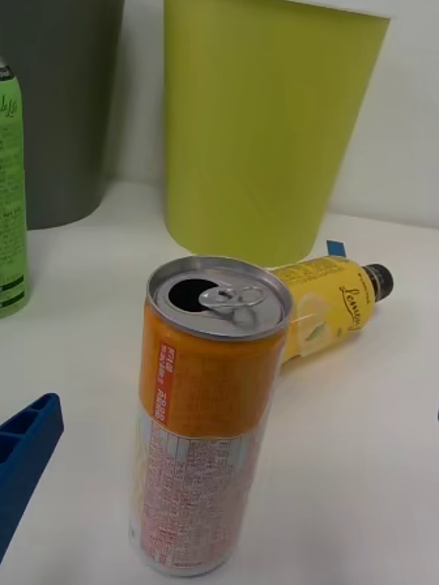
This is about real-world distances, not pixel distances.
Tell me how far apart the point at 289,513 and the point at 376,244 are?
367 mm

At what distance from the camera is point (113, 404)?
31.5cm

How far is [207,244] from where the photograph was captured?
1.570 feet

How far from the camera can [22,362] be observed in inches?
13.22

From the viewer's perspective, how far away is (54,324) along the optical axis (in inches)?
14.64

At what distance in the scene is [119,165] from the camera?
2.019 ft

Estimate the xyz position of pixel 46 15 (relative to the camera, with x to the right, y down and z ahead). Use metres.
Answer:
(-0.131, -0.210, 0.379)

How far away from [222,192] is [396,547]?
0.965 feet

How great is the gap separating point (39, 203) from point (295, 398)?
0.295m

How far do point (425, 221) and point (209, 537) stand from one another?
20.46 inches

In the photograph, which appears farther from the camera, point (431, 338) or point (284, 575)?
point (431, 338)

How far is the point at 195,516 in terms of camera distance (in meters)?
0.208

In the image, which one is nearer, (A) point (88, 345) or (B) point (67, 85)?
(A) point (88, 345)

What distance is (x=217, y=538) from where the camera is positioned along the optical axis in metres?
0.222

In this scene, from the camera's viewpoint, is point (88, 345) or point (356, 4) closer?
point (88, 345)

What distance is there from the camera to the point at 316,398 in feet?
1.116

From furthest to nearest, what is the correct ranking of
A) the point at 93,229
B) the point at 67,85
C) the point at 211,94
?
the point at 93,229 → the point at 67,85 → the point at 211,94

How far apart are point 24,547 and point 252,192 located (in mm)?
302

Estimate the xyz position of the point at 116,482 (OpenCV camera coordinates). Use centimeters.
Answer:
(-5.2, 9.6, 27.1)

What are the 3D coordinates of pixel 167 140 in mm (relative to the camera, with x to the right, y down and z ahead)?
(-47, -140, 467)

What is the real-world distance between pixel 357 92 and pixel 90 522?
0.361m

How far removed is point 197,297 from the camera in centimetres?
18.3

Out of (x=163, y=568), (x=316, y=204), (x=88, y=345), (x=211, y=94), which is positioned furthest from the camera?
(x=316, y=204)
